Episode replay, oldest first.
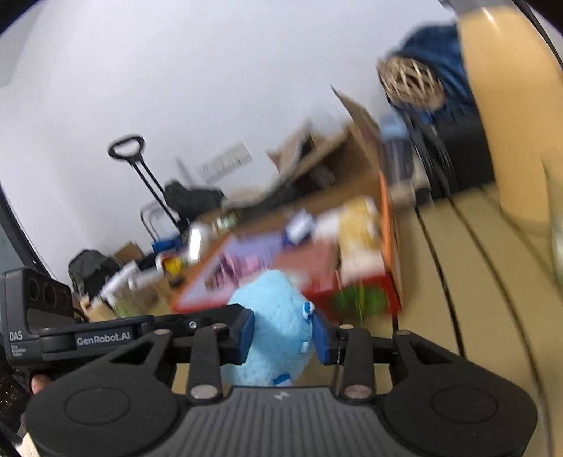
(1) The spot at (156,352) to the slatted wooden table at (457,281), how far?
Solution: 26.7 cm
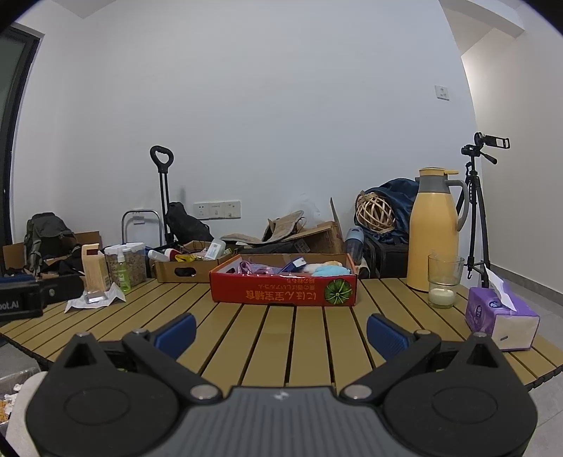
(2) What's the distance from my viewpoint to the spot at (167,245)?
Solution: 104.5 cm
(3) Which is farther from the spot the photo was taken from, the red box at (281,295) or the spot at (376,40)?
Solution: the spot at (376,40)
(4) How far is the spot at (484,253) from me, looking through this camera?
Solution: 85.1 cm
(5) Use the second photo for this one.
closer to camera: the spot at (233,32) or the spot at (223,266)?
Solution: the spot at (223,266)
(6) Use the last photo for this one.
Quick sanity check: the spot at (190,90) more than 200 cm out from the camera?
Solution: no
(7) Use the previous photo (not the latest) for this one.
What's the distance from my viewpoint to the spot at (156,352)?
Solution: 7.3 cm
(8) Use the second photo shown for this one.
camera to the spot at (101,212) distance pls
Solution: 137.1 cm
